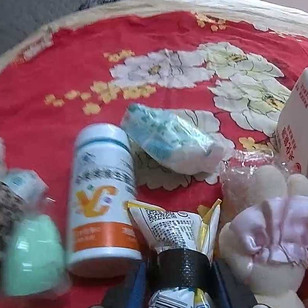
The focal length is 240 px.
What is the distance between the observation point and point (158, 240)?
12.0 cm

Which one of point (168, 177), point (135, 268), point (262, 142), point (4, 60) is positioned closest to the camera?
point (135, 268)

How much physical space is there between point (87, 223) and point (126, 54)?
0.37 metres

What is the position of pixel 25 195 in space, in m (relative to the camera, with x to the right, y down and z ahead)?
(-0.102, 0.027, 0.164)

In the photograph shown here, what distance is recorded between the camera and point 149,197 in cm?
18.0

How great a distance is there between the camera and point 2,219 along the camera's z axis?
5.06 inches

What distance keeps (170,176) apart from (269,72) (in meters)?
0.29

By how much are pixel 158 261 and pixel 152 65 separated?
33.5cm

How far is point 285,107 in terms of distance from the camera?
20.2cm

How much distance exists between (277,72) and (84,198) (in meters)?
0.37

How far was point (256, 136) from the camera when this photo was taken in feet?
0.73

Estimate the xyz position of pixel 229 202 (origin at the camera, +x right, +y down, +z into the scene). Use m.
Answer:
(0.049, 0.030, 0.145)

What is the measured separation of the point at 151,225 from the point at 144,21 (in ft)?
1.87

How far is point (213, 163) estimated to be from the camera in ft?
0.58

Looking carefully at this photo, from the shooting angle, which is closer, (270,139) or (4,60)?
(270,139)

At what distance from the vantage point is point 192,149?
159 mm

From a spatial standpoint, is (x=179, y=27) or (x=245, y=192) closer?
(x=245, y=192)

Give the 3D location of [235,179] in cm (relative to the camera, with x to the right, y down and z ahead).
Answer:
(5.2, 1.6, 14.6)

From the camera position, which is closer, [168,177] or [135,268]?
[135,268]

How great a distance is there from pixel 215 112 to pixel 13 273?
234 mm

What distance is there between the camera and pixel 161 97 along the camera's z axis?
0.28 m

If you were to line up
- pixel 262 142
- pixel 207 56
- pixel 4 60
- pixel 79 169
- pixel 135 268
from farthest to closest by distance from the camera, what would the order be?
pixel 4 60 > pixel 207 56 > pixel 262 142 > pixel 79 169 > pixel 135 268

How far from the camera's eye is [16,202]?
14.7 centimetres
